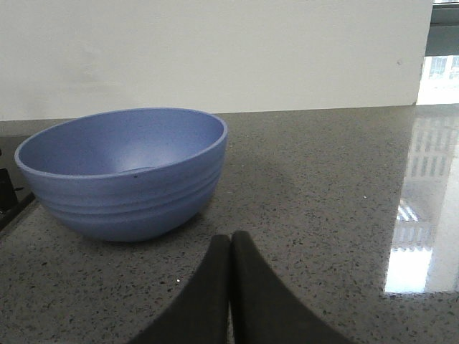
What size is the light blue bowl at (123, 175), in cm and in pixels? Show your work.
True size ~ 12.2 cm
Edges: (24, 174), (219, 174)
Apparent size = 219 - 24 = 195 px
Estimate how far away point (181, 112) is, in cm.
33.3
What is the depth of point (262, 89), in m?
0.572
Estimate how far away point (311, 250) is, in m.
0.245
